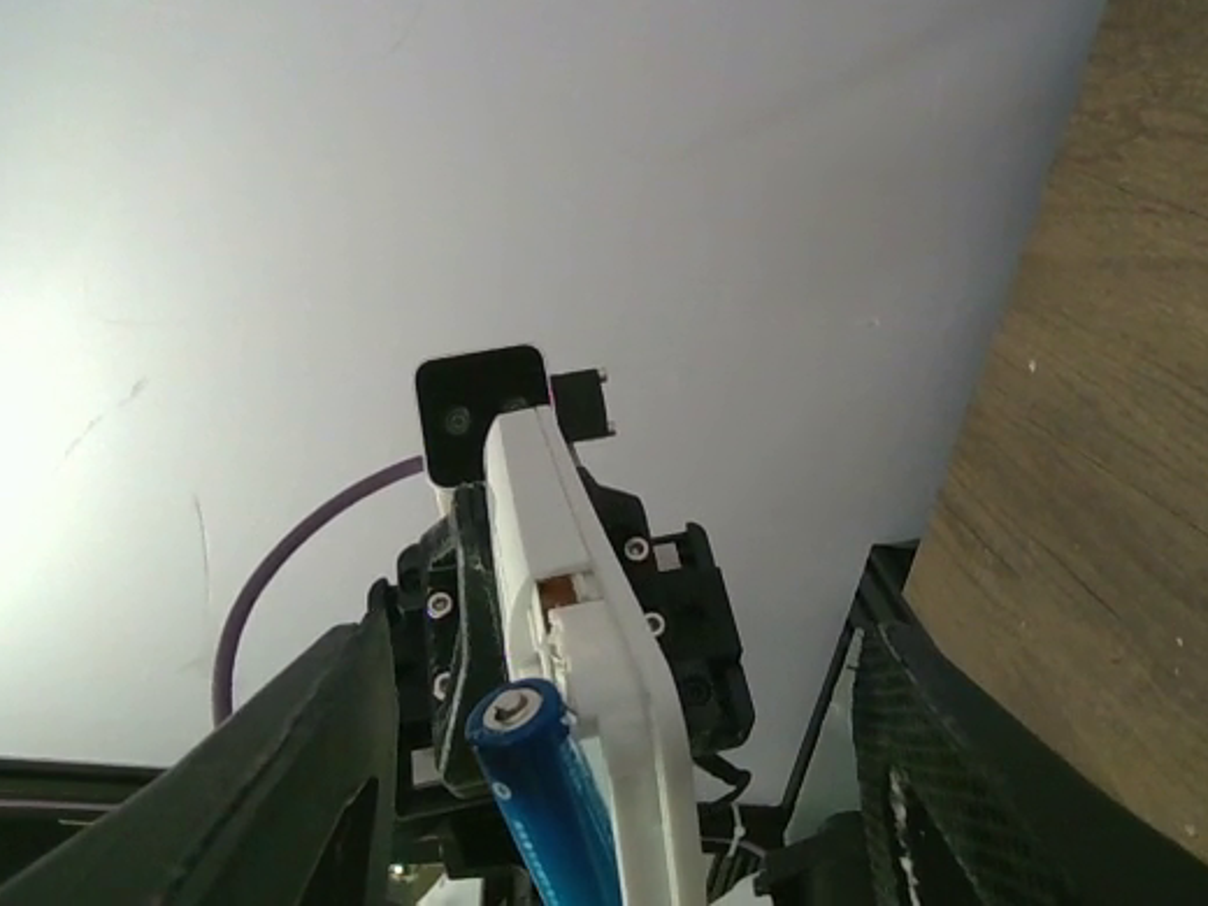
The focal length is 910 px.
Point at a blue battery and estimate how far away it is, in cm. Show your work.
Pixel: (549, 800)
Endpoints: (508, 819), (593, 782)
Apparent size = √((593 − 508)² + (819 − 782)²) = 93 px
Actual size ≈ 1.0 cm
Depth = focal length × actual size ÷ apparent size = 910 × 1.0 ÷ 93 = 9.8 cm
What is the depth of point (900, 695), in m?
0.079
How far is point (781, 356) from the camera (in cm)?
67.3
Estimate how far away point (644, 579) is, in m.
0.246
